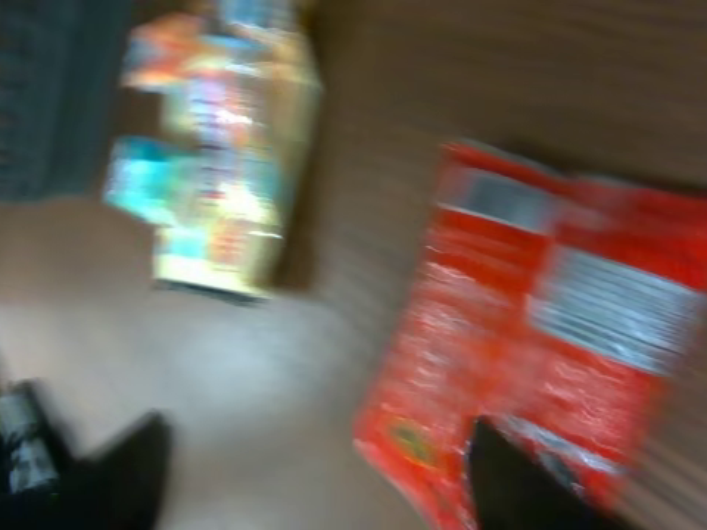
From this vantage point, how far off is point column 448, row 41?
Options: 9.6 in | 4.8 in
9.6 in

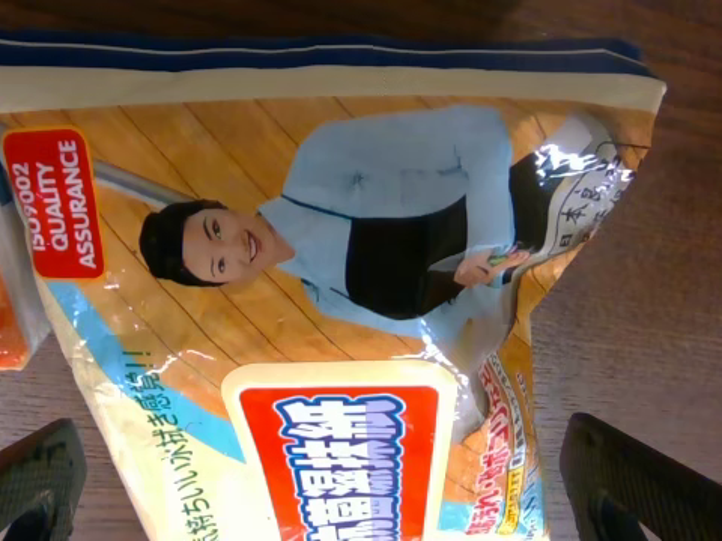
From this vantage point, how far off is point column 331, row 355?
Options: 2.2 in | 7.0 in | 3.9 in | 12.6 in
3.9 in

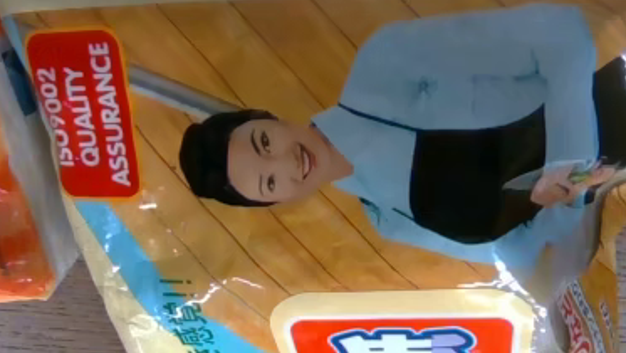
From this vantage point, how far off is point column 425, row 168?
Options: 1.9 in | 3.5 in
3.5 in

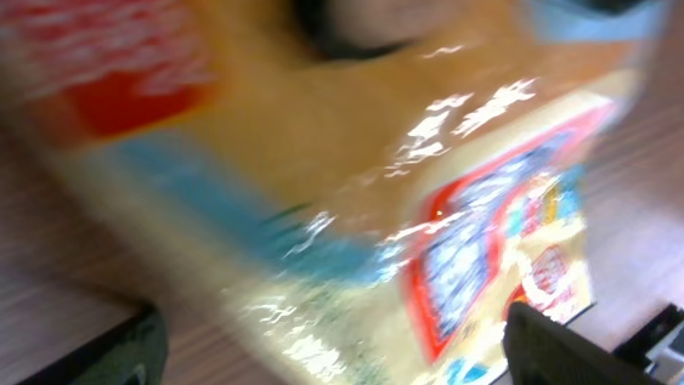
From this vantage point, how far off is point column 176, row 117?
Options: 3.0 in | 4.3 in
3.0 in

